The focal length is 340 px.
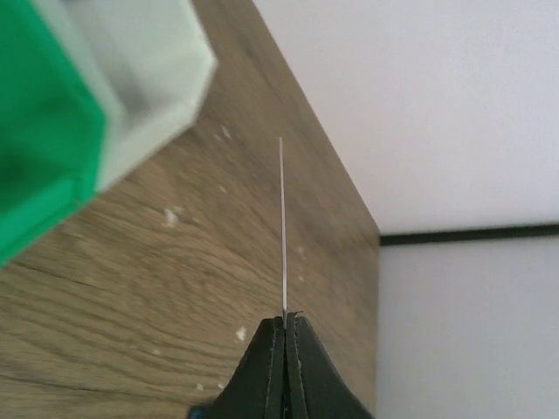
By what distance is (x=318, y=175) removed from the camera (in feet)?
2.152

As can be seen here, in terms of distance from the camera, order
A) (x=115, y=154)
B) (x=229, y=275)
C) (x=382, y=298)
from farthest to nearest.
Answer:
(x=382, y=298)
(x=229, y=275)
(x=115, y=154)

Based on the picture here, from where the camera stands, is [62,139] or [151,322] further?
[151,322]

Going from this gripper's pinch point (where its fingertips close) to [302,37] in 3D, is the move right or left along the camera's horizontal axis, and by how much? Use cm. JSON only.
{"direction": "right", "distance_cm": 3.1}

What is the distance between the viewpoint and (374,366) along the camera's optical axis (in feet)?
2.776

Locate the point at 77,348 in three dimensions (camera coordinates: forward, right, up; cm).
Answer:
(22.9, -13.9, -9.2)

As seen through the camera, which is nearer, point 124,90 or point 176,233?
point 124,90

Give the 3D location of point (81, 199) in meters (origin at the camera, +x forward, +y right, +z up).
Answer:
(0.205, -0.121, 0.008)

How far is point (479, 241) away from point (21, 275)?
1045 millimetres

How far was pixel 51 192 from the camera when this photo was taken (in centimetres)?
18.2

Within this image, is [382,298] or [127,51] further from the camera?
[382,298]

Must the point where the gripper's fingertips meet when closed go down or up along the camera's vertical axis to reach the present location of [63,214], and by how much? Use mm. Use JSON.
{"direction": "up", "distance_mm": 34}

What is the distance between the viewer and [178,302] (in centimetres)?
31.2

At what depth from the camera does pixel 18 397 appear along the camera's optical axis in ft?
0.648

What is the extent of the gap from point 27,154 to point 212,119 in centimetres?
21.2

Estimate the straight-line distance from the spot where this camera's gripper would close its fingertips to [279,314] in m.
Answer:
0.389

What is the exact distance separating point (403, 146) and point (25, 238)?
2.255 ft

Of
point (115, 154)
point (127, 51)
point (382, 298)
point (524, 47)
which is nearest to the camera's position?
point (115, 154)

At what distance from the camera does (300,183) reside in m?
0.577

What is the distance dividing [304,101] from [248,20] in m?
0.187

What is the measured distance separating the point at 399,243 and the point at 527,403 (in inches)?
19.15

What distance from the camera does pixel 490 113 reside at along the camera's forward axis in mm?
610

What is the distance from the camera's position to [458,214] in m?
0.916

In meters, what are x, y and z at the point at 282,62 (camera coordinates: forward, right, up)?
(0.568, -0.001, 0.250)

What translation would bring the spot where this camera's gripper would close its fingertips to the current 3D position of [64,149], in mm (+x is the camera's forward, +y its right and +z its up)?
(93, -122, 70)

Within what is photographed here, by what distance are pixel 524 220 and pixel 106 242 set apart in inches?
39.18

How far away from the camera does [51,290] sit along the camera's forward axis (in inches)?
8.59
